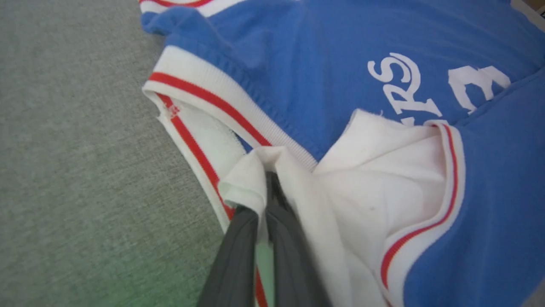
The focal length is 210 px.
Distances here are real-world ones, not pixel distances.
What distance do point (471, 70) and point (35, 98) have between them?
1.025 ft

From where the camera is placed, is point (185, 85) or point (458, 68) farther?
point (458, 68)

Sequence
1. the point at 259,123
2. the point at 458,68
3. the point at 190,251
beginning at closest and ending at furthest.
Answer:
1. the point at 190,251
2. the point at 259,123
3. the point at 458,68

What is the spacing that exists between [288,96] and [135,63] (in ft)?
0.309

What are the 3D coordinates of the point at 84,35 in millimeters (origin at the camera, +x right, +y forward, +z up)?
(-122, 132, 74)

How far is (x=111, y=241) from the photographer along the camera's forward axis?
0.084 m

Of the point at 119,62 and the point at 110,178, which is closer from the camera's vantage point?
the point at 110,178

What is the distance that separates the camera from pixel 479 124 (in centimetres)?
14.0

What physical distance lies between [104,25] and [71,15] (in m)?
0.030

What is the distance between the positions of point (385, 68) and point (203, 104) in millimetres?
130

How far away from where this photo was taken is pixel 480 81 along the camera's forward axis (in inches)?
6.76

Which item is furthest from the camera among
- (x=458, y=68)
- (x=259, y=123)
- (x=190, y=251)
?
(x=458, y=68)

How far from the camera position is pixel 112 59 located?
0.124m

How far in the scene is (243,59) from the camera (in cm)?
12.1

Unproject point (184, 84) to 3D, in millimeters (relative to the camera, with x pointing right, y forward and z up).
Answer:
(-41, 100, 30)

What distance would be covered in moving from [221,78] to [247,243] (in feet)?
0.255

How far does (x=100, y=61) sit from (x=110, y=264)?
11.4 cm

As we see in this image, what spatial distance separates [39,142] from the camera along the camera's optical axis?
9.7cm

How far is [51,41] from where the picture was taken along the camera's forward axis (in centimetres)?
12.8

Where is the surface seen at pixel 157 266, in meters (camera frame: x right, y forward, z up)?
(-0.045, 0.083, -0.047)

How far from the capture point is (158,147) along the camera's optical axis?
103mm

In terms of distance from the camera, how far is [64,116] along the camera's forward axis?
104mm
